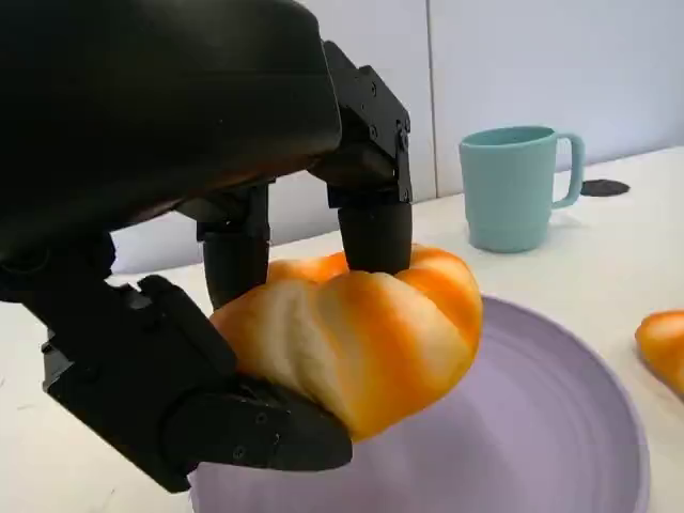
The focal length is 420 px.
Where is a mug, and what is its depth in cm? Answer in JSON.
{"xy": [507, 162], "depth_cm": 32.6}
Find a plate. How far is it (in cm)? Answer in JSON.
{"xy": [538, 432], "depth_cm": 20.2}
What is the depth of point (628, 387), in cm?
22.3
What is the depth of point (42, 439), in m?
0.257
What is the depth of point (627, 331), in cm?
26.1
